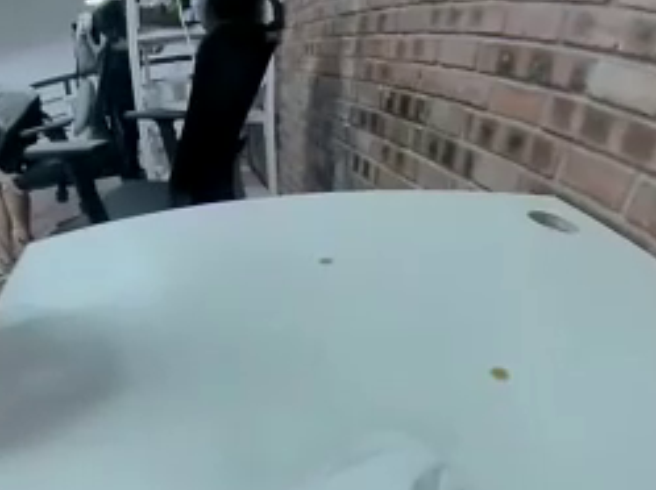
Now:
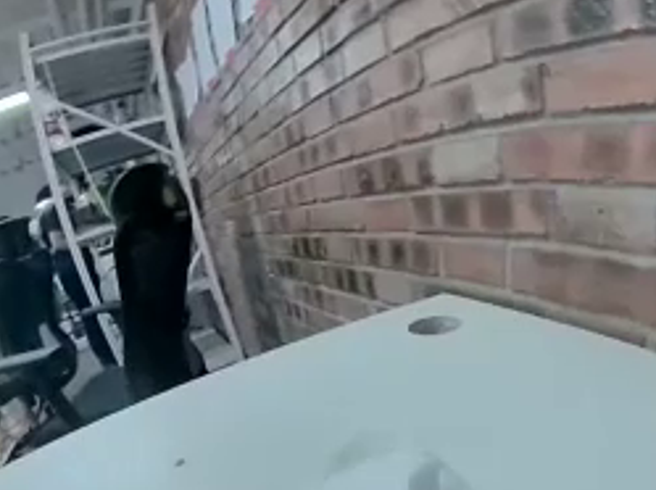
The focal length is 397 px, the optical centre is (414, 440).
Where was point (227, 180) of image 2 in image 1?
[326, 15]
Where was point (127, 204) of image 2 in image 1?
[224, 11]
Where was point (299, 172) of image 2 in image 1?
[425, 29]
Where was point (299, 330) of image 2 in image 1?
[359, 187]
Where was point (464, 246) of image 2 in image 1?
[593, 161]
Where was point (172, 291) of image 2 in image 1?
[234, 115]
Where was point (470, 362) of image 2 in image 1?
[593, 264]
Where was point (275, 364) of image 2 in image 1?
[401, 203]
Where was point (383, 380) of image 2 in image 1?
[518, 251]
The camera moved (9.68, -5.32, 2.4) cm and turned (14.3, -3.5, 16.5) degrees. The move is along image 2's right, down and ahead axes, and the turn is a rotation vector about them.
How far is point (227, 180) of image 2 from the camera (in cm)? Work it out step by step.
Match in image 1: (326, 15)
Lens distortion: too large to triangulate
Depth by eye ≈ 113.7 cm
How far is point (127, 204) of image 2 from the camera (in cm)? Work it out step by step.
Match in image 1: (224, 11)
Lens distortion: too large to triangulate
Depth by eye ≈ 81.8 cm
